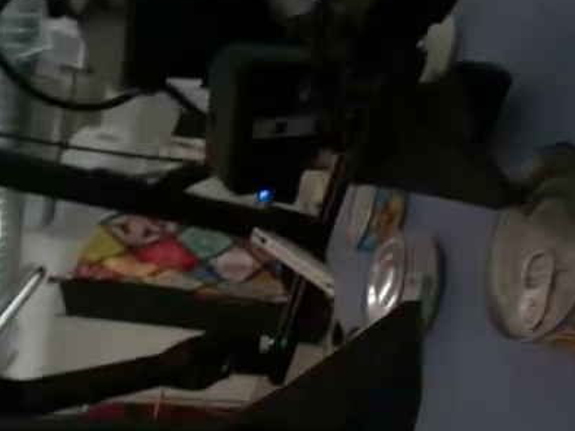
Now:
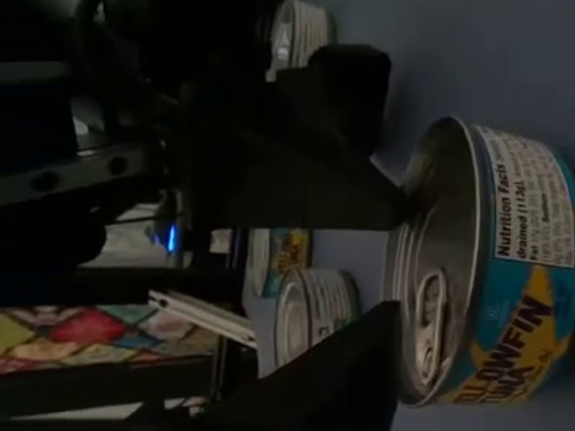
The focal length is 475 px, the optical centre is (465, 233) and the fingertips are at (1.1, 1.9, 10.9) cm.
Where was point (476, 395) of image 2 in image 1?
[567, 340]
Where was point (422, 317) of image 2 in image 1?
[526, 282]
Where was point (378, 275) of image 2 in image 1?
[480, 245]
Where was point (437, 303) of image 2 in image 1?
[544, 273]
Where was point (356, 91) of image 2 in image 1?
[479, 96]
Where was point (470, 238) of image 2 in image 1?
out of view
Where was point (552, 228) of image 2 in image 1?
out of view
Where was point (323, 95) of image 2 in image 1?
[462, 101]
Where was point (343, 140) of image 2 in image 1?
[468, 136]
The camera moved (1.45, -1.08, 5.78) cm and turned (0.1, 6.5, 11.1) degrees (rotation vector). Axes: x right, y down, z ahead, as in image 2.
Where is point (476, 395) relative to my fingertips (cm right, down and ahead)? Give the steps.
Same point in image 1: (567, 340)
Lens distortion: small
Without the rotation = (567, 340) rotated by (-0.1, -6.5, -11.1) degrees = (530, 323)
Shift in y = 323 − 395 = -72 px
Pixels from centre = 323 − 233 = 90 px
Depth = (focal length × move down − pixels from centre × move ahead) ÷ shift = (475 × (-1.08) − 90 × 5.78) ÷ (-72) = (-513 − 520.2) ÷ (-72) = -1033.2 ÷ (-72) = 14.4 cm
Right of the camera = (x − centre x) × depth ÷ focal length = (476 − 465) × 14.4 ÷ 475 = 0.3 cm
Down from the camera = (y − centre y) × depth ÷ focal length = (395 − 233) × 14.4 ÷ 475 = 4.9 cm
Offset = (right, down, depth) − fingertips = (0.3, 4.9, 14.4) − (1.1, 1.9, 10.9) = (-0.8, 3.0, 3.5) cm
Between the fingers? no
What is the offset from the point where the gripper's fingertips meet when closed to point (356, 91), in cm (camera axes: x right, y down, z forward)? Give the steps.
Same point in image 1: (479, 96)
Lens distortion: small
Without the rotation = (479, 96) rotated by (-0.1, -6.5, -11.1) degrees = (399, 101)
Shift in x = 399 − 356 = 43 px
Pixels from centre = 399 − 465 = -66 px
Depth = (focal length × move right − pixels from centre × move ahead) ÷ shift = (475 × 1.45 − (-66) × 5.78) ÷ 43 = (688.75 − (-381.48)) ÷ 43 = 1070.23 ÷ 43 = 24.9 cm
Right of the camera = (x − centre x) × depth ÷ focal length = (356 − 465) × 24.9 ÷ 475 = -5.7 cm
Down from the camera = (y − centre y) × depth ÷ focal length = (91 − 233) × 24.9 ÷ 475 = -7.4 cm
Offset = (right, down, depth) − fingertips = (-5.7, -7.4, 24.9) − (1.1, 1.9, 10.9) = (-6.8, -9.3, 14.0) cm
Between the fingers? no
